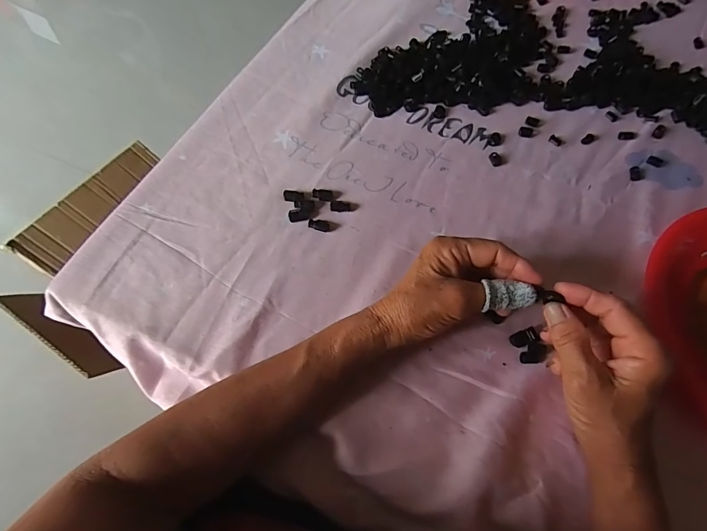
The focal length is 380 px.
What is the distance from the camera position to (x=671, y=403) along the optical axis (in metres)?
0.307

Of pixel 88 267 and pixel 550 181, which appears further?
pixel 550 181

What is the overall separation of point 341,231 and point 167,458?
24.2 cm

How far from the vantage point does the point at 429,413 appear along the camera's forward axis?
1.018ft

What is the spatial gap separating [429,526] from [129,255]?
355 millimetres

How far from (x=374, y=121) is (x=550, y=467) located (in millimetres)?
399

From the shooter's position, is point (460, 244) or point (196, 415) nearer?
point (196, 415)

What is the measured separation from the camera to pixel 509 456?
0.962 ft

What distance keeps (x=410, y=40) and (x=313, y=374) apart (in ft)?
1.517

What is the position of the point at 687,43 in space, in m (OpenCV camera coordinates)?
(0.474, -0.313, 0.532)

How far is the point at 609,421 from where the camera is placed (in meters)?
0.244

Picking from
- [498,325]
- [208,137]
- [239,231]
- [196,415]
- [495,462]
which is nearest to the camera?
[196,415]

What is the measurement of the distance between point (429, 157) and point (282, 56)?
241mm

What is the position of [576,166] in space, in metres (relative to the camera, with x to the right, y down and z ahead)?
(0.258, -0.113, 0.433)

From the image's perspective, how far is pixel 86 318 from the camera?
354mm

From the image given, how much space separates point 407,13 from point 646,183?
0.387 m

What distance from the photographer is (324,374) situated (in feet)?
0.929

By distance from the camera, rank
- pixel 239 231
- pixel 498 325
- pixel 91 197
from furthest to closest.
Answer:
1. pixel 91 197
2. pixel 239 231
3. pixel 498 325

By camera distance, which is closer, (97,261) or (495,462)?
(495,462)

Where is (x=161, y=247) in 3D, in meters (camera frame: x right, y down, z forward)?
(-0.186, -0.017, 0.386)

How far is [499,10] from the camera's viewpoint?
21.85 inches

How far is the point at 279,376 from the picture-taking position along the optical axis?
27.8cm

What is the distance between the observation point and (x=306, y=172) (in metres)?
0.428
